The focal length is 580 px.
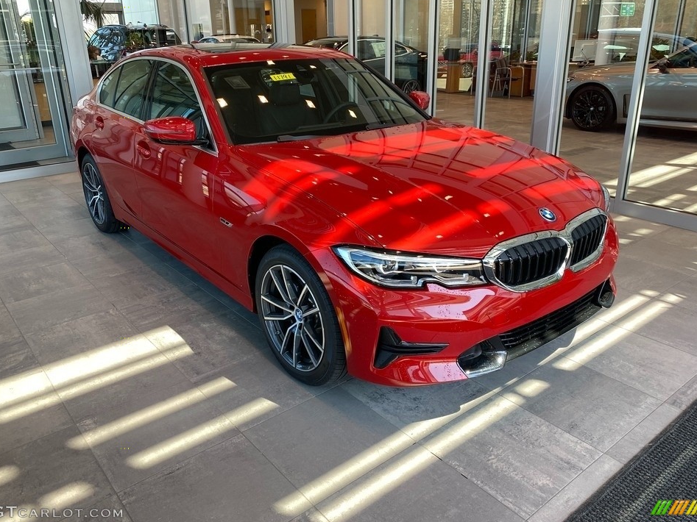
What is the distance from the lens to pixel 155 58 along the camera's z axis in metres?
3.88

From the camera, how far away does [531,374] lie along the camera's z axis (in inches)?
114

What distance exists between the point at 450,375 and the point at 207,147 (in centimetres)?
177

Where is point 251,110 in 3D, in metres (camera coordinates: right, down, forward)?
(-0.55, -0.85, 3.26)

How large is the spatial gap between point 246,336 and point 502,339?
5.00ft

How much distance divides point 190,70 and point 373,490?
254 centimetres

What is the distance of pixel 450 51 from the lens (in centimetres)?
714

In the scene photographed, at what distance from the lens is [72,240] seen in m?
4.97

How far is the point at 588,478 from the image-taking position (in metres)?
2.23

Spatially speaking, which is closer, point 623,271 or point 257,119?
point 257,119

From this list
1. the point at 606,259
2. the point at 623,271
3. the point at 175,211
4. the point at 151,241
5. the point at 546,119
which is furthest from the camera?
the point at 546,119

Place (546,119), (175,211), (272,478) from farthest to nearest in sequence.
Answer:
(546,119)
(175,211)
(272,478)

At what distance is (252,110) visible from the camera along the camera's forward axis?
3.26 m

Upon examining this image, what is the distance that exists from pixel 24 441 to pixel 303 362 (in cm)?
126

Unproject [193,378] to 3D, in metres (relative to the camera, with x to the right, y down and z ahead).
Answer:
(-0.79, 0.59, 2.95)

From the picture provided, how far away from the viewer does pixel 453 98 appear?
719cm

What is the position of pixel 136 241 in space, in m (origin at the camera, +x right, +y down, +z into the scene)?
(-1.79, -0.17, 4.92)

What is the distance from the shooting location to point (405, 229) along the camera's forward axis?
7.65ft

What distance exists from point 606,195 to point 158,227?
273 cm

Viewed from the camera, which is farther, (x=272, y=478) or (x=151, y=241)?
(x=151, y=241)

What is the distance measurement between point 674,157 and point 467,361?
14.4 ft

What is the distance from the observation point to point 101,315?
3645 mm

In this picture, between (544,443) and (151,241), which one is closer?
(544,443)
